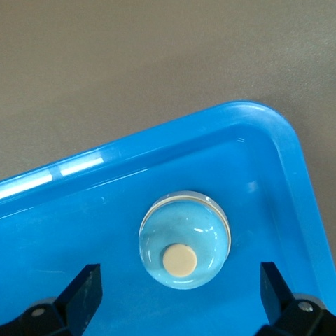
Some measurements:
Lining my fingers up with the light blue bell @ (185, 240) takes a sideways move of 3 mm right.
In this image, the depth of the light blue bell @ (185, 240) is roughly 161 mm.
